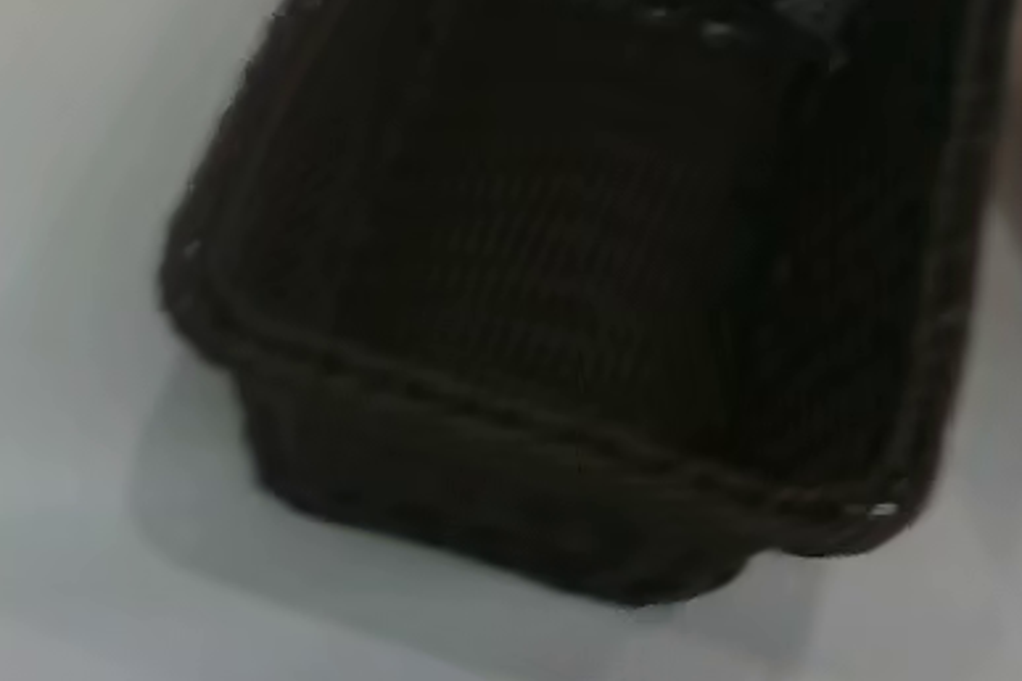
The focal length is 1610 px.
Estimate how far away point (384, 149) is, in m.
0.560
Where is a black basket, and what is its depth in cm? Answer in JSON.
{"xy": [592, 252], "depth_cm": 54.6}
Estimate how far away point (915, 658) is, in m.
0.477
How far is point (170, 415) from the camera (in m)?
0.511
